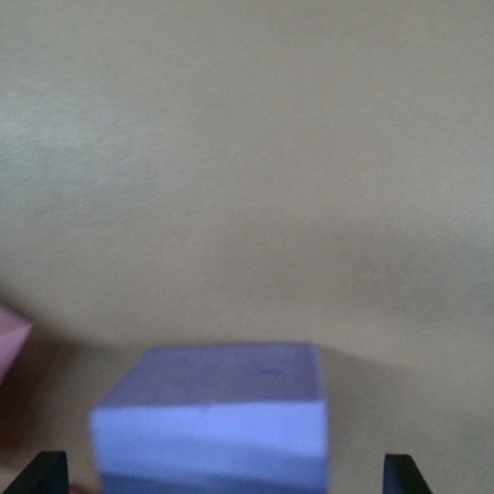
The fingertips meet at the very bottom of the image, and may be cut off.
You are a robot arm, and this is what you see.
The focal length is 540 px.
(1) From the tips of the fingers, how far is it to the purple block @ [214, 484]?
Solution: ~2.8 cm
